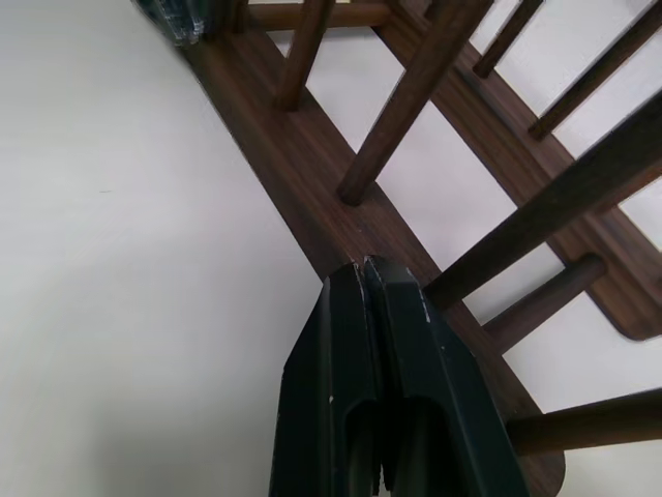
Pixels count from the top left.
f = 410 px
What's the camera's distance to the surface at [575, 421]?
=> ~0.085 meters
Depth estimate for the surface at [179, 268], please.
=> ~0.109 meters
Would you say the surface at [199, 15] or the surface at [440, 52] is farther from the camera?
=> the surface at [199, 15]
